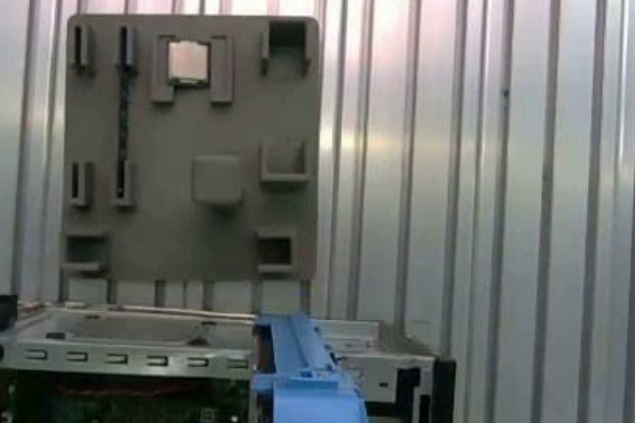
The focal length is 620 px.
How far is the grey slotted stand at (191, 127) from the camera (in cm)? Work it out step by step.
Actual span ~ 21.6 cm
Opposite edges: (188, 278), (194, 16)
Span in the image = sqrt((194 - 188)**2 + (278 - 16)**2) = 262 px
Distance from the camera = focal length * actual span / span in the image = 620 * 21.6 / 262 = 51.1 cm
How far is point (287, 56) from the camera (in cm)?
51.0
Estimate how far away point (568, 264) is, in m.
0.52
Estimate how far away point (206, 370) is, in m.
0.34
